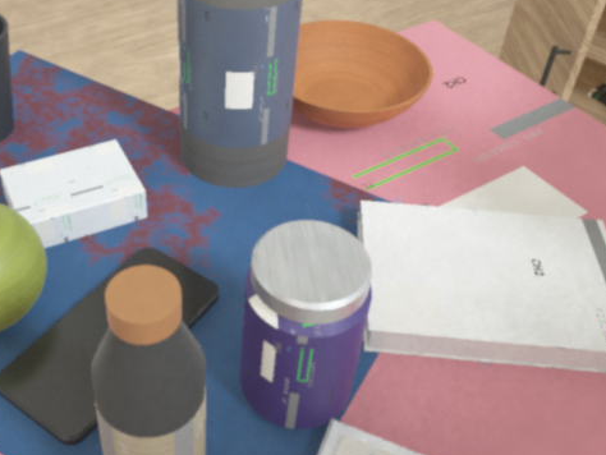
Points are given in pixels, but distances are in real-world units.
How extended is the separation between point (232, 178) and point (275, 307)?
22.1 cm

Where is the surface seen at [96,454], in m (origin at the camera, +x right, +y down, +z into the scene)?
(-0.114, 0.126, 0.419)

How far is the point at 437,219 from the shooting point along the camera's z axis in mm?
549

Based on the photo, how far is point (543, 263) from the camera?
528 mm

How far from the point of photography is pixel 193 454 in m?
0.35

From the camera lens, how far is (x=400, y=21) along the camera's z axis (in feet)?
7.51

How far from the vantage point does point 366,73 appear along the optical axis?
27.60 inches

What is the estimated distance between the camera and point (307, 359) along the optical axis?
0.39 m

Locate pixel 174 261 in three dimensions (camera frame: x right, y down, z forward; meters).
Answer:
(-0.088, 0.023, 0.514)

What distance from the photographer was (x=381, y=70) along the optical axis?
69.6cm

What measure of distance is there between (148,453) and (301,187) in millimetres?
298

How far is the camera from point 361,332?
0.40m

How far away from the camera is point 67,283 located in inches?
19.73

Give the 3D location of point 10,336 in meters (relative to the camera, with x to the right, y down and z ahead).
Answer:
(-0.184, 0.070, 0.466)
